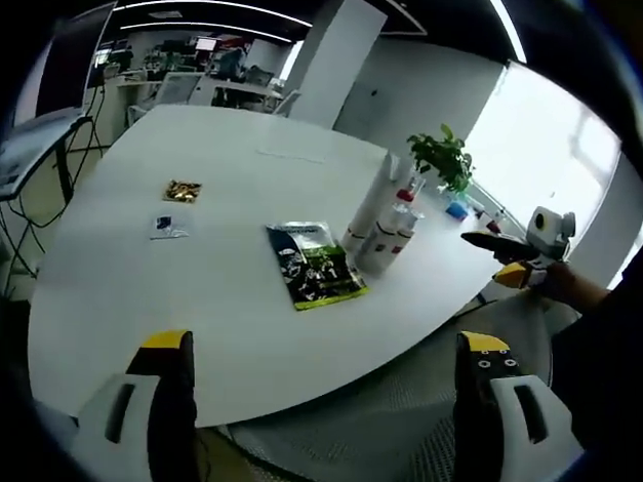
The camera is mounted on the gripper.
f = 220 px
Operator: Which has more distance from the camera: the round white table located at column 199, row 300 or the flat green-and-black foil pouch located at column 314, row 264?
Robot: flat green-and-black foil pouch
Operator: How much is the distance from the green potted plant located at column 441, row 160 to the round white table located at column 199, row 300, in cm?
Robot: 110.2
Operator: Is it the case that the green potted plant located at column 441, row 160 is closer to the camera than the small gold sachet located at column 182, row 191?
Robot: No
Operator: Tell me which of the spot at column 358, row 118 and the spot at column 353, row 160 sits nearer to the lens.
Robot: spot at column 353, row 160
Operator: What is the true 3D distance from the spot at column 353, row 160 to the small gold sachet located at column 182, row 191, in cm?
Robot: 68.7
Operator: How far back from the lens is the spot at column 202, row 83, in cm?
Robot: 150.6
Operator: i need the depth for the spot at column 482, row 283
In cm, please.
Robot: 49.7
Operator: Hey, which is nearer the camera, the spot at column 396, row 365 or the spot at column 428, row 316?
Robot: spot at column 396, row 365
